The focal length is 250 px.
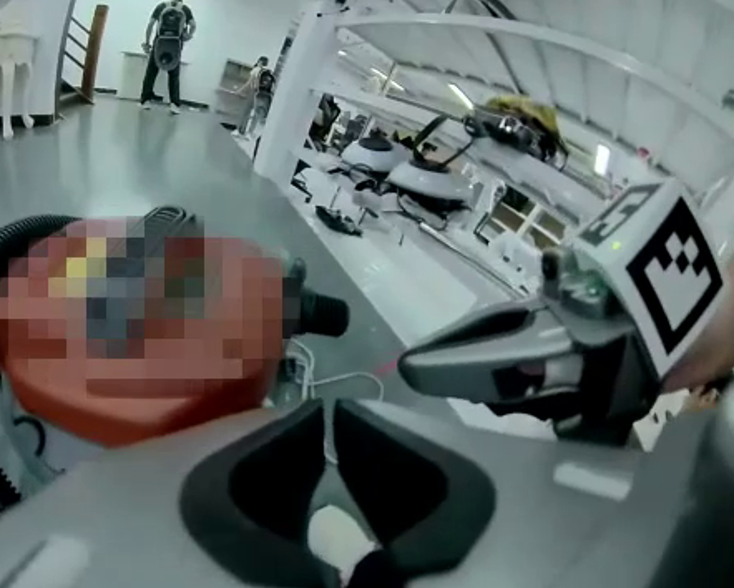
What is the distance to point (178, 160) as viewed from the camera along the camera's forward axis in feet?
4.193

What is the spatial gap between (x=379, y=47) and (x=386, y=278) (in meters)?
1.552

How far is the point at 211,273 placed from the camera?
7.06 inches

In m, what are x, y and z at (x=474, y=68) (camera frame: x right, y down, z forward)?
(0.619, -1.163, 1.015)

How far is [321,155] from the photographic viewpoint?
1482 mm

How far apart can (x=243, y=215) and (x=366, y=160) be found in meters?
0.667

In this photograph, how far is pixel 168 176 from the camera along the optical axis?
106.8 centimetres

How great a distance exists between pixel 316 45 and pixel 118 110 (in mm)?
2752

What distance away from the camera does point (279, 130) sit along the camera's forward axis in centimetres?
138.7

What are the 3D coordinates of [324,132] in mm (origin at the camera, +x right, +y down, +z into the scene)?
(-356, -1520, 2053)

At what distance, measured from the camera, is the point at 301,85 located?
48.95 inches

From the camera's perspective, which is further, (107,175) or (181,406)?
(107,175)

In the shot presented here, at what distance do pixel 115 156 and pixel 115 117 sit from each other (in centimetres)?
152.8

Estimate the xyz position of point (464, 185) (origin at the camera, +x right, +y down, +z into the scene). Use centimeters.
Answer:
(43.0, -45.9, 101.4)

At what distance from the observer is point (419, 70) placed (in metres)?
1.376

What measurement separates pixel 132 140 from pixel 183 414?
7.726ft

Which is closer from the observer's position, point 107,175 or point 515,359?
point 515,359

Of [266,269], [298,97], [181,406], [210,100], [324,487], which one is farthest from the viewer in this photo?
[210,100]

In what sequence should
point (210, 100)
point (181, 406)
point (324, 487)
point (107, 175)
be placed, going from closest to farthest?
point (181, 406) < point (324, 487) < point (107, 175) < point (210, 100)

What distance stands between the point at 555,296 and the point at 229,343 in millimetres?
225

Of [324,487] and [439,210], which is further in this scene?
[439,210]

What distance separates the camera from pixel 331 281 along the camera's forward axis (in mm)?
1039

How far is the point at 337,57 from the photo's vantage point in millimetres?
1220
